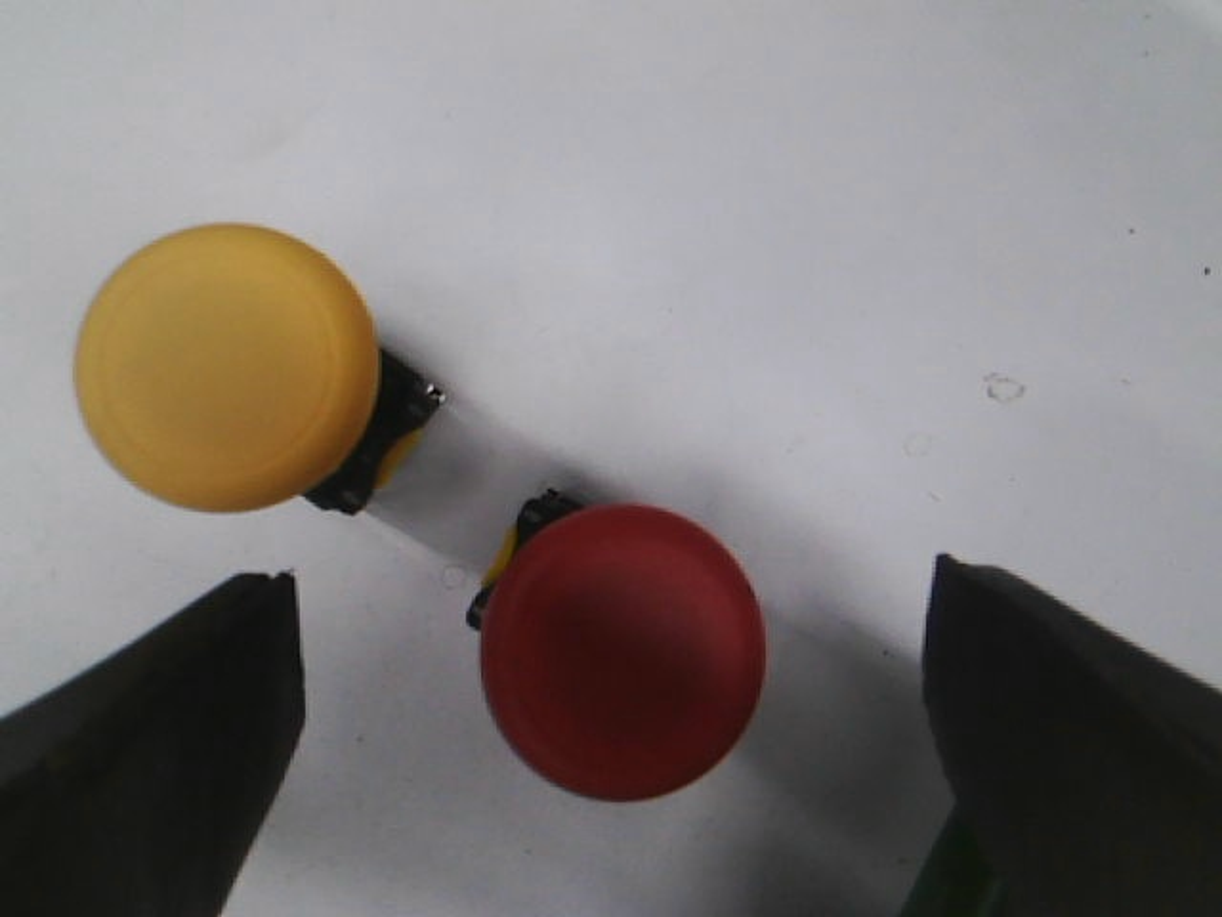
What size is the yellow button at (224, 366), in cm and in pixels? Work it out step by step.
True size ≈ 3.8 cm
Opposite edges: (75, 366), (377, 366)
Size in pixels = 377 − 75 = 302 px
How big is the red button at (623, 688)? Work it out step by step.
True size ≈ 3.8 cm
Opposite edges: (623, 505), (623, 799)
Size in pixels = 799 − 505 = 294 px
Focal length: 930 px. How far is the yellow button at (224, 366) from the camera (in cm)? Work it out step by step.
Depth = focal length × true size / size in pixels = 930 × 3.8 / 302 = 11.7 cm
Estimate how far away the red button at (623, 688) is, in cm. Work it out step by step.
Depth = focal length × true size / size in pixels = 930 × 3.8 / 294 = 12.0 cm
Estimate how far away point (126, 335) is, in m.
0.122
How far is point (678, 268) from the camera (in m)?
0.207
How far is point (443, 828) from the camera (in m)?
0.193
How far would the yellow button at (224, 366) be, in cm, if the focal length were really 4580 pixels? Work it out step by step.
Depth = focal length × true size / size in pixels = 4580 × 3.8 / 302 = 57.6 cm
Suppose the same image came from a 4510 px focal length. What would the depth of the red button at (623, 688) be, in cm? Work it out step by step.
Depth = focal length × true size / size in pixels = 4510 × 3.8 / 294 = 58.3 cm
